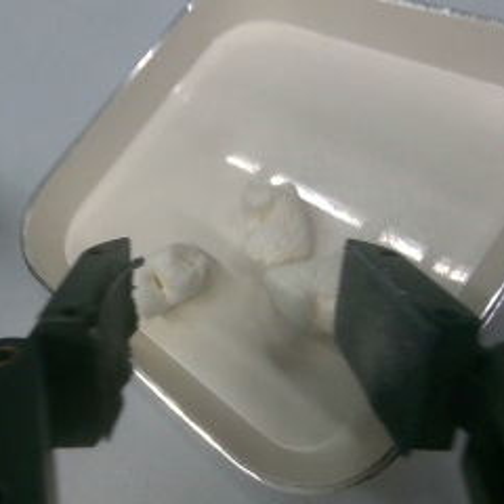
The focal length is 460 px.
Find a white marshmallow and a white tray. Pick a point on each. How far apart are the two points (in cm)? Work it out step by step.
White marshmallow: at (171, 276), depth ≈ 15.5 cm
White tray: at (427, 114), depth ≈ 15.3 cm
Offset in the image plane ≈ 10.2 cm
Depth offset = 15.5 - 15.3 = 0.2 cm
Straight-line distance = √(offset in the image plane² + depth offset²) = √(10.2² + 0.2²) = 10.2 cm
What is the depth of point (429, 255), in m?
0.136
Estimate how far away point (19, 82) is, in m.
0.244
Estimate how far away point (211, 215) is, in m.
0.168
